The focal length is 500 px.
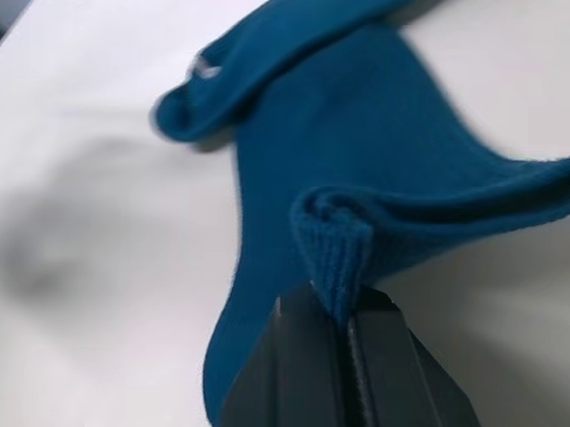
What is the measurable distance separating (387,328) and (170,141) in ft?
0.76

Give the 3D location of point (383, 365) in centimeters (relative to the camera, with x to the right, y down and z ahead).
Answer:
(1.3, 2.1, 6.6)

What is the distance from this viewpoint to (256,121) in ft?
0.74

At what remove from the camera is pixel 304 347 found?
6.9 centimetres

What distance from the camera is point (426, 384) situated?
0.212 feet

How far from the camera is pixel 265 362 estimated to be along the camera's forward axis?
68mm

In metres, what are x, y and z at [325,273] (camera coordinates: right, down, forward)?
(0.007, 0.010, 0.078)

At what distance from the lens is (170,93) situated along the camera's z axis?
0.26 metres

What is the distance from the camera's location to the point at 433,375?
0.218 ft

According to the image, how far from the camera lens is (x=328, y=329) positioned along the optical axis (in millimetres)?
73

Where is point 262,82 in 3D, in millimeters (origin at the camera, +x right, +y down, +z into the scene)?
(-10, -60, 230)

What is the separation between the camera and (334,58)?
217 millimetres

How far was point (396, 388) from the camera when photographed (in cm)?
6.3
